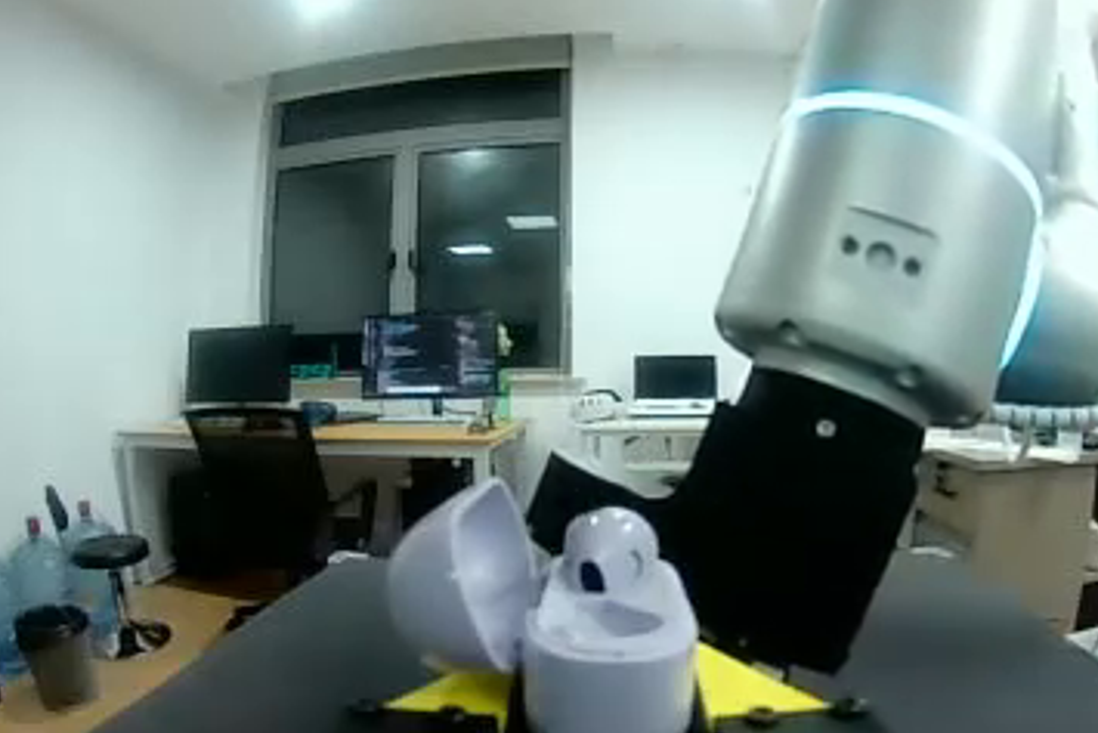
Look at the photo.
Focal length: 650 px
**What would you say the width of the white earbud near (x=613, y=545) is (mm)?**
Width-wise, the white earbud near (x=613, y=545) comes in at 16 millimetres.

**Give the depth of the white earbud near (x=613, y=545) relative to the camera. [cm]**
From where the picture was taken, the white earbud near (x=613, y=545) is about 10.1 centimetres away.

